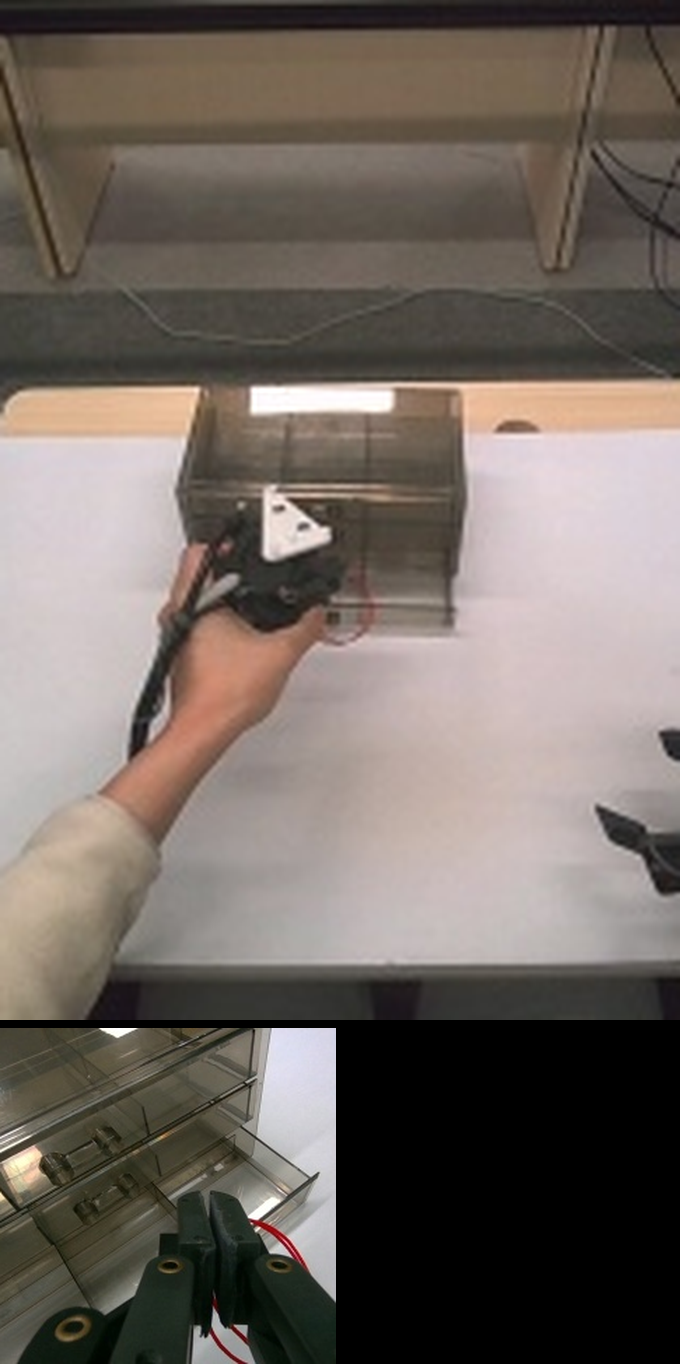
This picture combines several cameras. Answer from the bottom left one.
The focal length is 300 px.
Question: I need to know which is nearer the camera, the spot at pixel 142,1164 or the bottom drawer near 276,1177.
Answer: the spot at pixel 142,1164

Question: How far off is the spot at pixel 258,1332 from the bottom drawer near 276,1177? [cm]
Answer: ~15.7 centimetres

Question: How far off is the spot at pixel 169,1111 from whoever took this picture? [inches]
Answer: ~6.2 inches

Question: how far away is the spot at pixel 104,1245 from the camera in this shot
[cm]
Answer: ~20.2 centimetres

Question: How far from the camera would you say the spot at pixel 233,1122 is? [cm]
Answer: ~19.5 centimetres

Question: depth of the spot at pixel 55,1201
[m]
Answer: ~0.147 metres

